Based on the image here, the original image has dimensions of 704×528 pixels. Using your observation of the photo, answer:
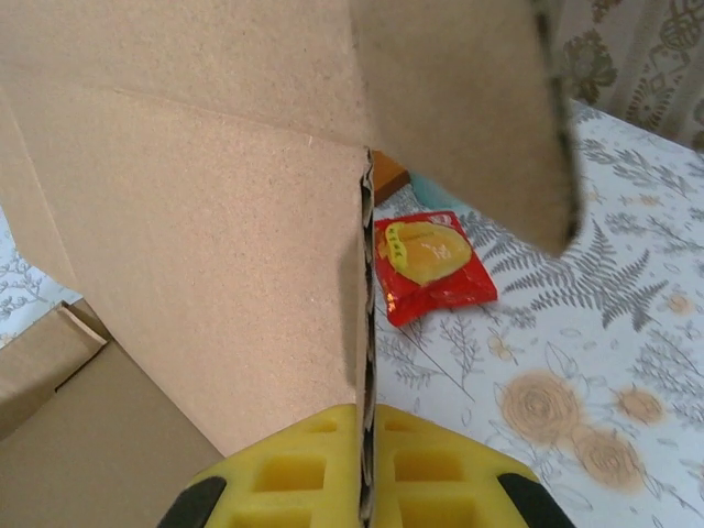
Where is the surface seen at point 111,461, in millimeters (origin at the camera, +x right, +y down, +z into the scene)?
(-150, 122, 262)

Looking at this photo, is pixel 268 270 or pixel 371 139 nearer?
pixel 371 139

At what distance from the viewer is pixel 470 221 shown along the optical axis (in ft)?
1.160

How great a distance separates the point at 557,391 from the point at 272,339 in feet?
0.693

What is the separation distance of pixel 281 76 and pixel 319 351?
0.203 feet

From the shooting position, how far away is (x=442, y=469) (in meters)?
0.069

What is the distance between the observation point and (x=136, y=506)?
0.243 m

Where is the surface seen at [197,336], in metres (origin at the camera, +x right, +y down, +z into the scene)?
(-0.063, 0.029, 0.170)

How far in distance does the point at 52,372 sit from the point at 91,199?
0.188 metres

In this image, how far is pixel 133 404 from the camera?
28.2 cm

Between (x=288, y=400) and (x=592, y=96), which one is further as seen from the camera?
(x=592, y=96)

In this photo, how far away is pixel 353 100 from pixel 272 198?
3.5 centimetres

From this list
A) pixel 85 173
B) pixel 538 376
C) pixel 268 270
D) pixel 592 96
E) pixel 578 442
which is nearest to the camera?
pixel 268 270

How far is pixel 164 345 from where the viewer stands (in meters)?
0.212

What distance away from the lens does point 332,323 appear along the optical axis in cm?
9.6

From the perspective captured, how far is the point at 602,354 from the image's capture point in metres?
0.271

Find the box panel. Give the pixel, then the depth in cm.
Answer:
(187, 220), 13.1 cm

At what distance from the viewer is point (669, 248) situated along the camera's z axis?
12.19 inches
